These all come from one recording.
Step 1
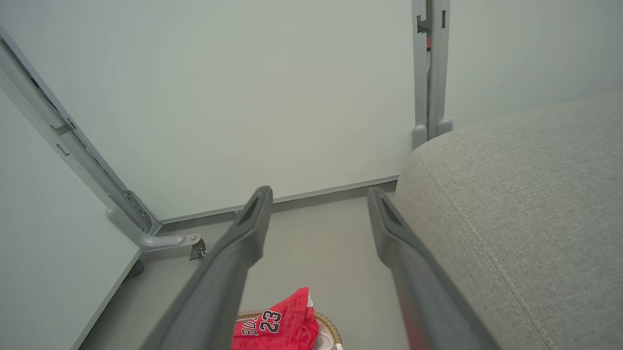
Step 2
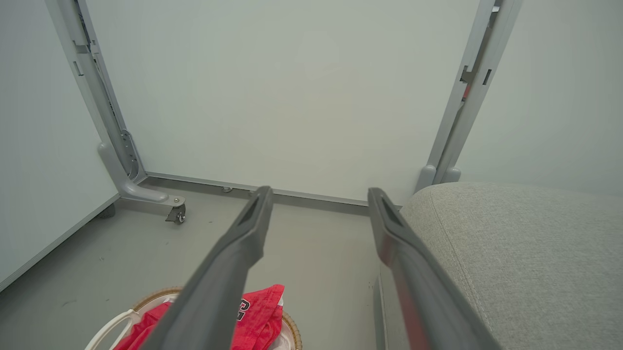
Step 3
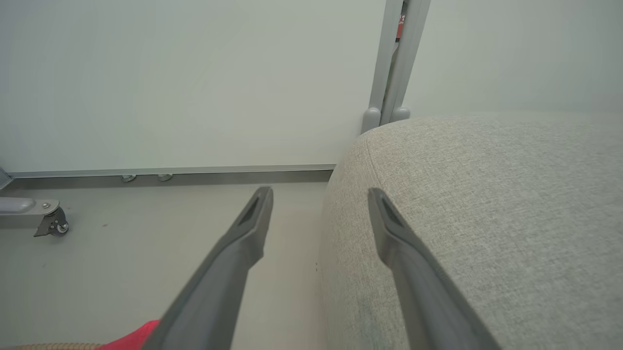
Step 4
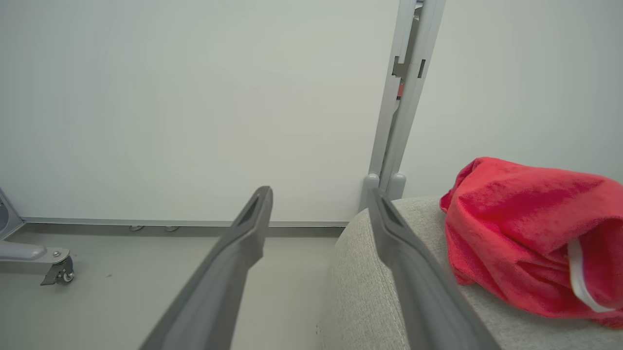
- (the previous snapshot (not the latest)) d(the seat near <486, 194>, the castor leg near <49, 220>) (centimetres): 84.4
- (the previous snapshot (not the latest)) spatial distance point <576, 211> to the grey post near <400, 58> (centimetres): 45.0
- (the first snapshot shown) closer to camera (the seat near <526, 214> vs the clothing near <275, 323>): seat
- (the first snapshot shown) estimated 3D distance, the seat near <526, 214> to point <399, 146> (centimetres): 51.8
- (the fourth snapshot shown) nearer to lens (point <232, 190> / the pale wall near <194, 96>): pale wall near <194, 96>
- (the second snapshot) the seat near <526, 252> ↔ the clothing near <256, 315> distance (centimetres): 40.0
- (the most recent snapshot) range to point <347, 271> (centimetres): 29.6
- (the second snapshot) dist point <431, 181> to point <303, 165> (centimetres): 39.7
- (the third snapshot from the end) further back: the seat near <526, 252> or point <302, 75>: point <302, 75>
